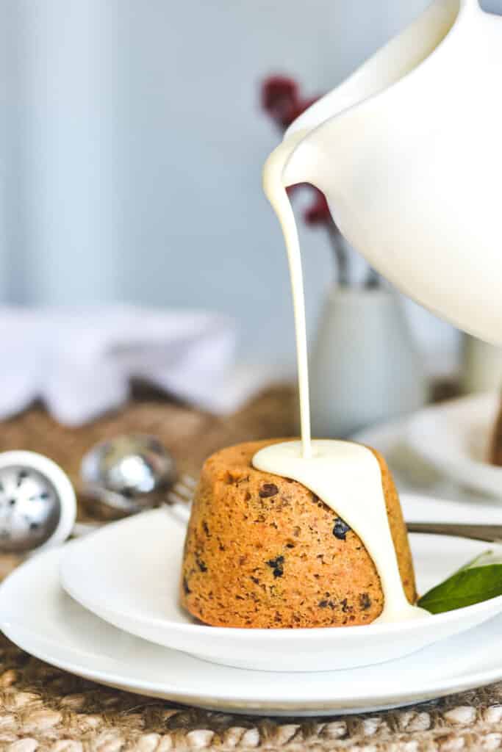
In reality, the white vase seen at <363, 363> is 2.4 in wide.
